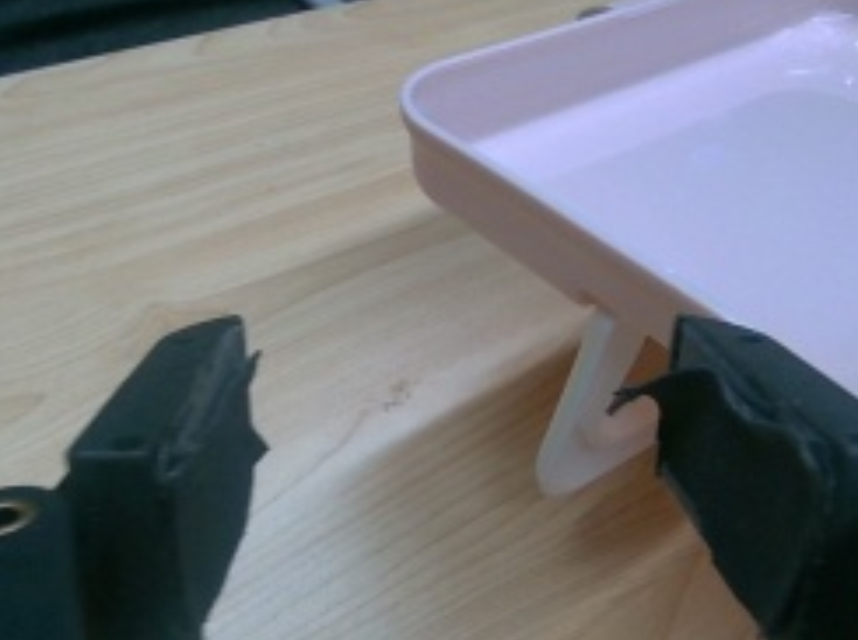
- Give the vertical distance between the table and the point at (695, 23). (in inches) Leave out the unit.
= 3.8
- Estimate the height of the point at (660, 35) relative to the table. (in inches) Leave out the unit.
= 3.8
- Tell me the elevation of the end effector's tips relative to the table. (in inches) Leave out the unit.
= 4.4
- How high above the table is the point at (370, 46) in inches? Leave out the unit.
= 0.0
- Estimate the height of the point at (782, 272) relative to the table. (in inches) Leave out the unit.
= 3.2
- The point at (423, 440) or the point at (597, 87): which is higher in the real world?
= point at (597, 87)
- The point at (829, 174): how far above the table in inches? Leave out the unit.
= 3.3
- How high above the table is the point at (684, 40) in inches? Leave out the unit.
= 3.6
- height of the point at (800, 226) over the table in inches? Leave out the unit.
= 3.2
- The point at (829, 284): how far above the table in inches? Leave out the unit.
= 3.3
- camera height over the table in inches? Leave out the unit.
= 8.0
